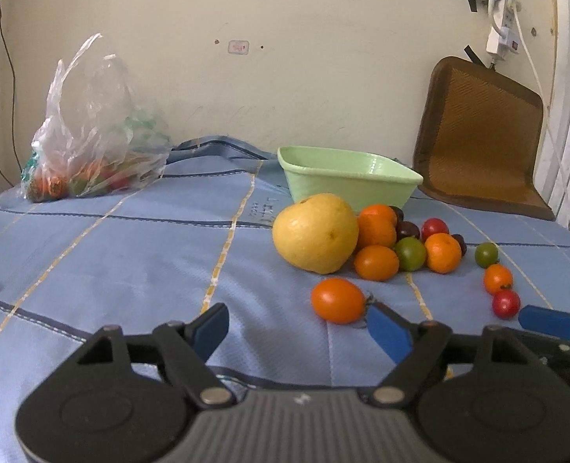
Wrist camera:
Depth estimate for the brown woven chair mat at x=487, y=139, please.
Approximately 18.9 in
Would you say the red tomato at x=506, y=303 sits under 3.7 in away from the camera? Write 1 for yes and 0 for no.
0
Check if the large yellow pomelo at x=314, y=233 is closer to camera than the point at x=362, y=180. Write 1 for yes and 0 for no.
1
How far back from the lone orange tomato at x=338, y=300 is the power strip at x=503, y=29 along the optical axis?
Approximately 6.3 in
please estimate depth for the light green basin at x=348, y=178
Approximately 11.8 in
